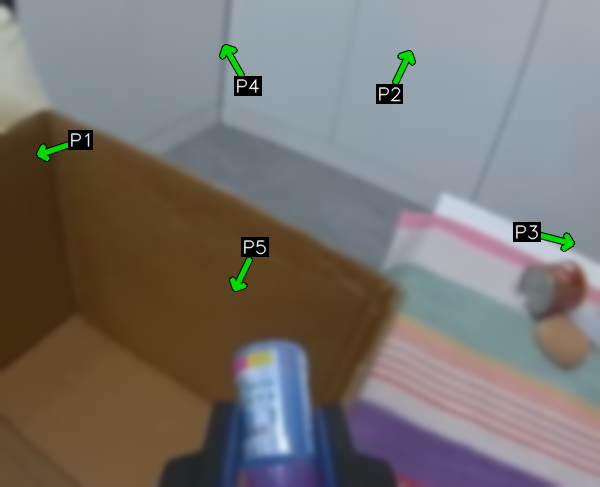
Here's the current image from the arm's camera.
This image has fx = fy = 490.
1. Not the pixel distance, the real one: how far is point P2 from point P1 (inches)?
43.9 inches
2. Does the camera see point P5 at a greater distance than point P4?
no
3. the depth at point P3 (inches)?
48.6 inches
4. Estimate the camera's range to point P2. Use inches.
47.8 inches
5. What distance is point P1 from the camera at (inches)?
12.2 inches
